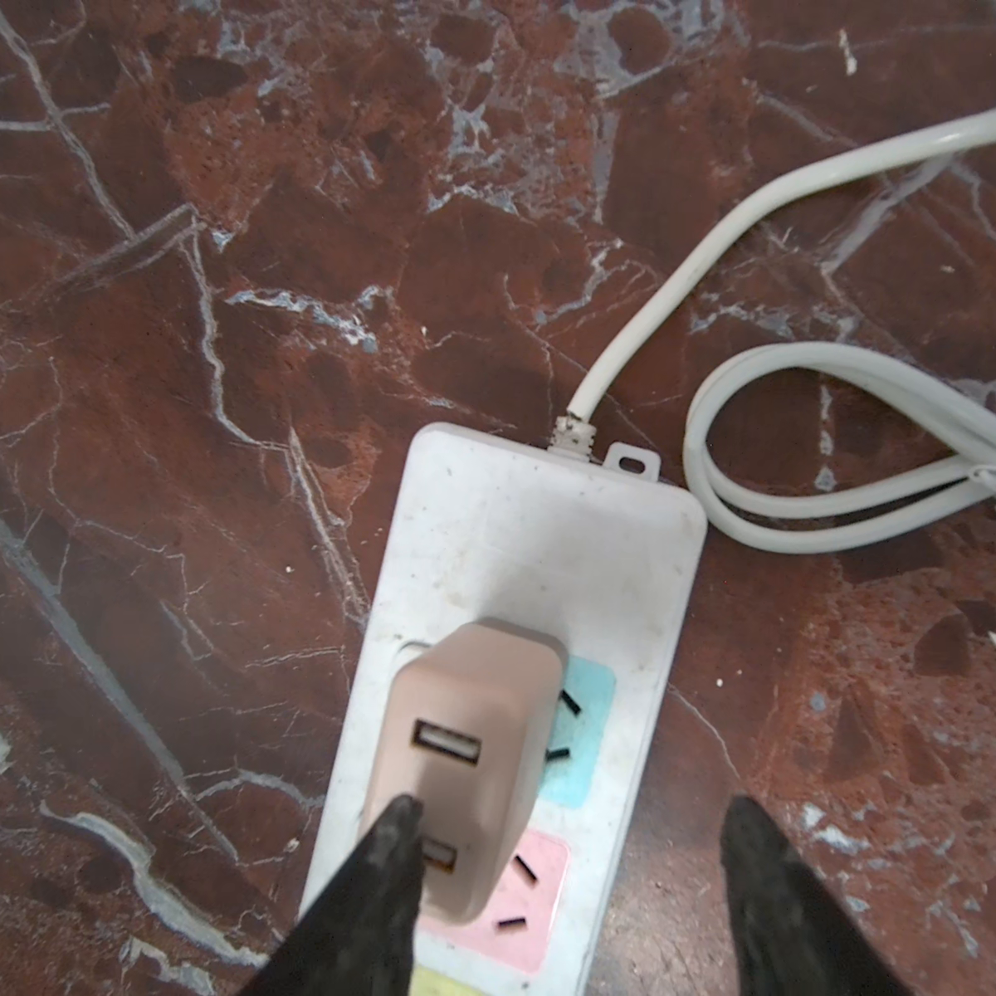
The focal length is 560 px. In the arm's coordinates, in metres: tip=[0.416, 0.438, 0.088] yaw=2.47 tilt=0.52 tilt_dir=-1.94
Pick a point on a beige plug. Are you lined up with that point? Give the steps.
Beige plug: at (472, 716)
Where the gripper would land: (590, 725)
Error right in the image ≈ -0.014 m
Error up in the image ≈ 0.017 m
Image right, in the arm's axes = (cos(yaw), sin(yaw)) = (cos(2.47), sin(2.47)) = (-0.783, 0.622)
Image up, in the arm's axes = (-sin(yaw), cos(yaw)) = (-0.622, -0.783)
Move = error right · image right + error up · image up = -0.014 · (-0.783, 0.622) + 0.017 · (-0.622, -0.783) = (0.000, -0.022) m
Target = tip + move = (0.416, 0.438) + (0.000, -0.022) = (0.416, 0.416) m
Distance to move = √(0.000² + (-0.022)²) = 0.022 m
Lined up (within 0.02 m)? 0.022 ≥ 0.02, so no
